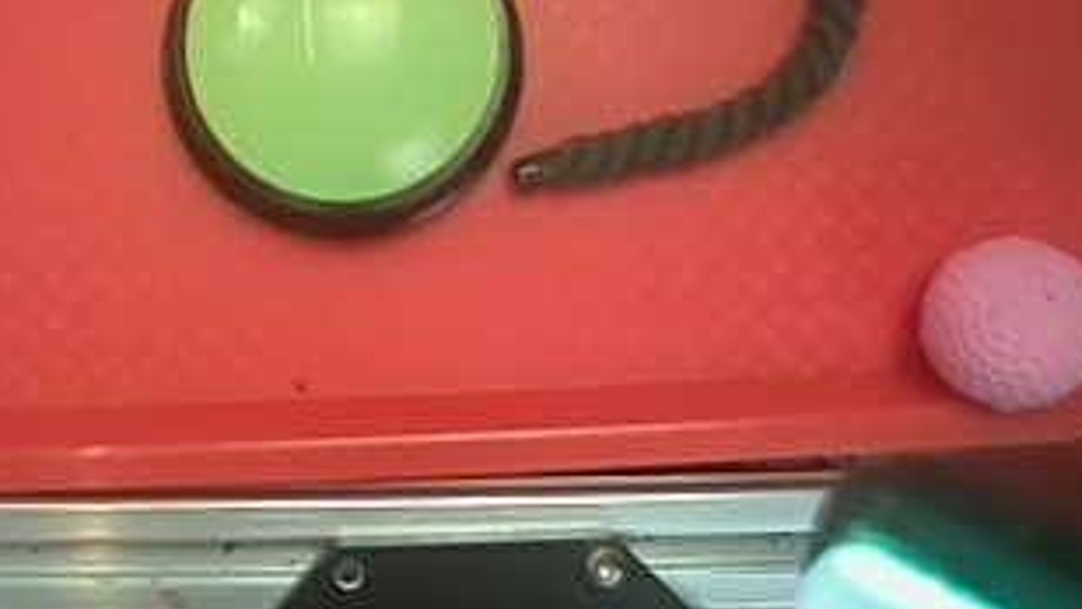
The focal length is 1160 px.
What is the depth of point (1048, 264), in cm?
27.8
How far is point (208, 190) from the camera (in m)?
0.293
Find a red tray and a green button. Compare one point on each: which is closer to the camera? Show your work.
Red tray: pixel (12, 358), depth ≈ 29.5 cm
Green button: pixel (348, 54), depth ≈ 26.3 cm
Compare the depths: 26.3 < 29.5
Answer: green button
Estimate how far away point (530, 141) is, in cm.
29.1
